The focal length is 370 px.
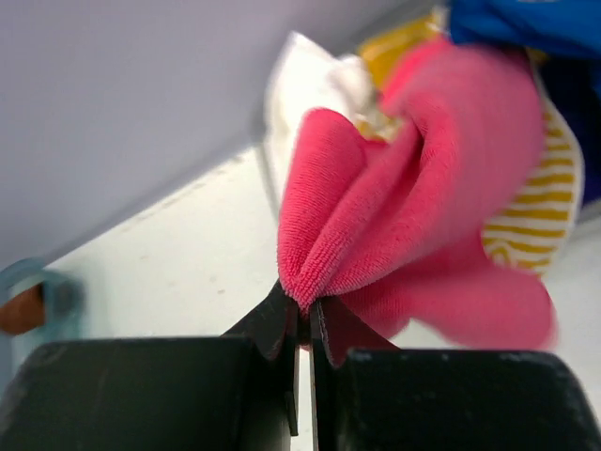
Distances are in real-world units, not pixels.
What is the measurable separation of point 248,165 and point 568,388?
60.2cm

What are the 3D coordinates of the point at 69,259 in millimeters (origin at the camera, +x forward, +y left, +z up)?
(769, 501, -60)

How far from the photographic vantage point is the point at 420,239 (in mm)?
137

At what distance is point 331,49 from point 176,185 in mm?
357

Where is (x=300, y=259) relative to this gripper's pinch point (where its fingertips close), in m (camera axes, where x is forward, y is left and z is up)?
(-0.034, 0.001, 0.009)

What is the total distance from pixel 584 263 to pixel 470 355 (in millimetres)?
453

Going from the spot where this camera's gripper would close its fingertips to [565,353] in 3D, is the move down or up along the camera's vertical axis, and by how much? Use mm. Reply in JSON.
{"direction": "down", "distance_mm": 110}

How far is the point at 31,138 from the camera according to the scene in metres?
0.467

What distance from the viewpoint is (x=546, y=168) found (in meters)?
0.307

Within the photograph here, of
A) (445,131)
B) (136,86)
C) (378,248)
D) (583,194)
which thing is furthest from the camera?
(136,86)

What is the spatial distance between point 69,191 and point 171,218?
0.536ft

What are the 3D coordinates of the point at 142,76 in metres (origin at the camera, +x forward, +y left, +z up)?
(0.436, 0.198, 0.184)

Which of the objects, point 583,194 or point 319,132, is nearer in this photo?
point 319,132

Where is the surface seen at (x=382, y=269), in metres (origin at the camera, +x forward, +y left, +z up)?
(0.124, -0.025, -0.013)

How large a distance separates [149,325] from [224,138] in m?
0.346

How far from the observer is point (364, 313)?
14.8cm

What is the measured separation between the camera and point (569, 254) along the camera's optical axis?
0.396 metres

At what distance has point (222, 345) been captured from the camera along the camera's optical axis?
0.112ft

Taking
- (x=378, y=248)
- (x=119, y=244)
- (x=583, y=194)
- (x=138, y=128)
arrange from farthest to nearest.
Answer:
(x=119, y=244) > (x=138, y=128) > (x=583, y=194) > (x=378, y=248)

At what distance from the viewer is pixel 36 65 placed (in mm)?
380

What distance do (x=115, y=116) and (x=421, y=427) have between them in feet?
1.795

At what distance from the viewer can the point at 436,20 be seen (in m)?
0.405

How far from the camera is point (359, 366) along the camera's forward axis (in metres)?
0.035

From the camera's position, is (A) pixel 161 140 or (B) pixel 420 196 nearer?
(B) pixel 420 196

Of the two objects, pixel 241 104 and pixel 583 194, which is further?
pixel 241 104

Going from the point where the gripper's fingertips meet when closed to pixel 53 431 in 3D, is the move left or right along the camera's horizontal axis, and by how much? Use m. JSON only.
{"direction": "left", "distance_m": 0.019}

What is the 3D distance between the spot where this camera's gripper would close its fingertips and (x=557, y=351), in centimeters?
37.1
